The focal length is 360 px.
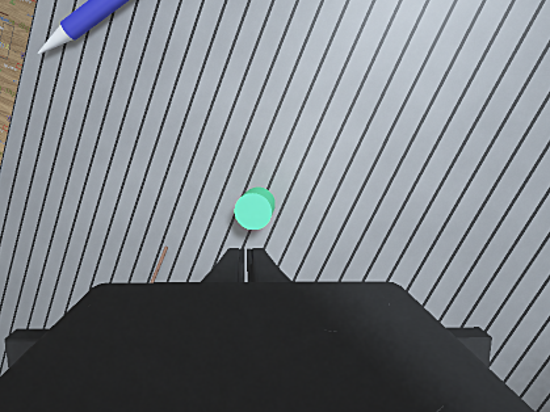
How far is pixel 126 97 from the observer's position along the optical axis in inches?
11.42

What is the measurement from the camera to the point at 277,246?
305mm

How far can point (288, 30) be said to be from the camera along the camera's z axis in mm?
270

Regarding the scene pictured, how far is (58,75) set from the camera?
11.46 inches

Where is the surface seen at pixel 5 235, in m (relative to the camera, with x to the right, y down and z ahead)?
(-0.260, 0.028, 0.326)

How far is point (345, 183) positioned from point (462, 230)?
0.094 metres

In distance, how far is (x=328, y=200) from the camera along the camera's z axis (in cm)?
29.3

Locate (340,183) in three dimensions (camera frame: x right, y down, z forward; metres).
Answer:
(0.050, -0.018, 0.290)

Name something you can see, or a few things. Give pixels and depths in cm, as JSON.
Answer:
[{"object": "cap", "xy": [255, 207], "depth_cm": 26.8}]

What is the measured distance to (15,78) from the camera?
109.8 cm

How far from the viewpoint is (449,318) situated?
304mm

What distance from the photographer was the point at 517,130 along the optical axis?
272mm
